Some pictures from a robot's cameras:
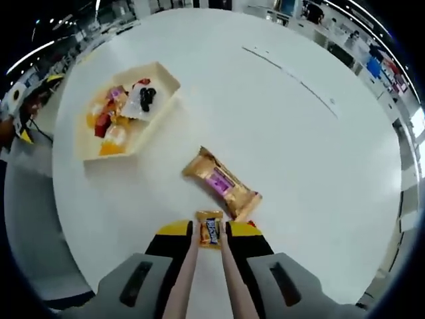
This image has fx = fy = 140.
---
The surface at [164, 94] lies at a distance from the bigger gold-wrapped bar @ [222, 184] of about 16.9 centimetres.
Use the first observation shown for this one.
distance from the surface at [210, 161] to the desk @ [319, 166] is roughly 15.7 centimetres
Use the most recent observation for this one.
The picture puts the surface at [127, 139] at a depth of 17.2 centimetres.
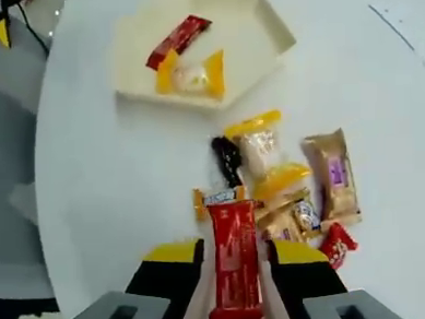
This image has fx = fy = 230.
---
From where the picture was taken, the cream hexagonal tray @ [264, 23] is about 25.2 centimetres away.
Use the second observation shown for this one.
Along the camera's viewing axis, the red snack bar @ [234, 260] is 12.4 centimetres out.
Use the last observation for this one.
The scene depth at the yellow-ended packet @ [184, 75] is 21.9 centimetres.
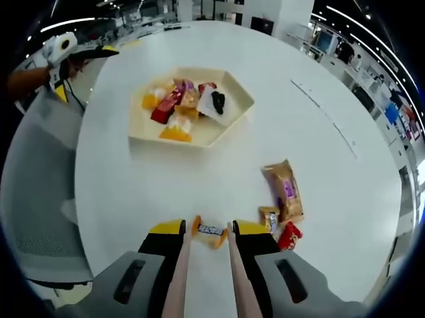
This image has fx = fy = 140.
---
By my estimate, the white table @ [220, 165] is 18.8 centimetres from the camera.
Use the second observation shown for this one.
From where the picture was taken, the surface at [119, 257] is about 18.8 centimetres away.
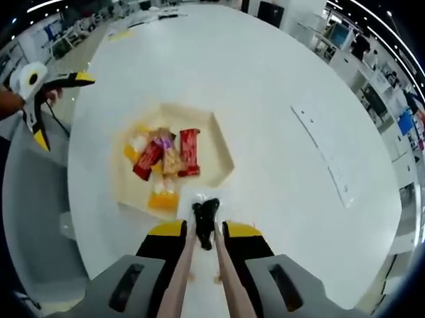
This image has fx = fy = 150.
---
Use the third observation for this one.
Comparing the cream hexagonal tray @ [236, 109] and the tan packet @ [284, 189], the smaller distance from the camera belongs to the tan packet.
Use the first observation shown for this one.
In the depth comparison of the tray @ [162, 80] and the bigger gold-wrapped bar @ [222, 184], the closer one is the bigger gold-wrapped bar.
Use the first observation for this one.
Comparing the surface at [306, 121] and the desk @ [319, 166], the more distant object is the surface at [306, 121].
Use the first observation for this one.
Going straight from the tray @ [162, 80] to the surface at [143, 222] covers 22.2 centimetres.
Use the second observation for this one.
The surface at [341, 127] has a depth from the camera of 20.6 centimetres.
